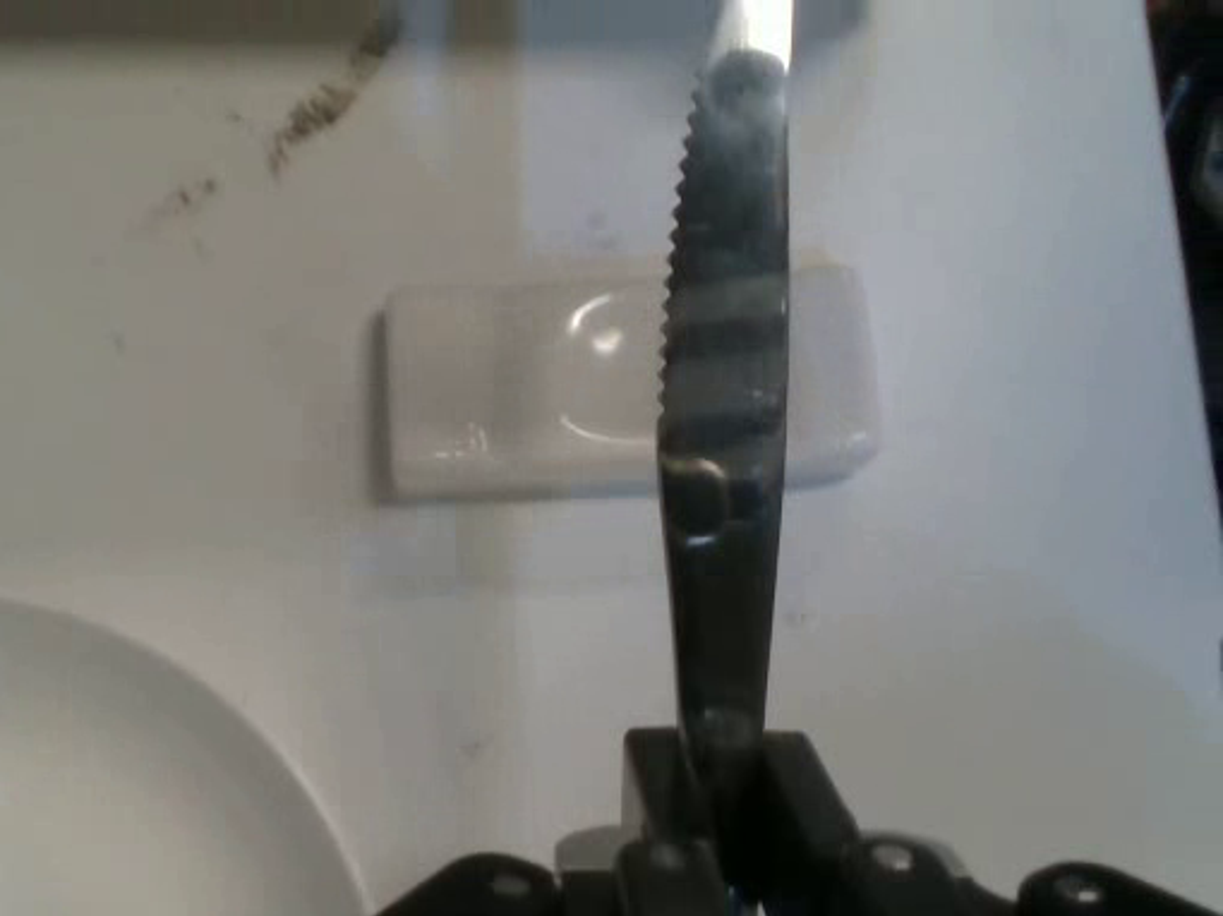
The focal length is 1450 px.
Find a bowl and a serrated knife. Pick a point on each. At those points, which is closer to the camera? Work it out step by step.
Bowl: at (3, 840), depth ≈ 30.0 cm
Serrated knife: at (723, 435), depth ≈ 16.7 cm
Comparison: 16.7 < 30.0
Answer: serrated knife
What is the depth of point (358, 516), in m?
0.32
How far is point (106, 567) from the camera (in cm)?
31.2
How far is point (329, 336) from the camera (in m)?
0.32
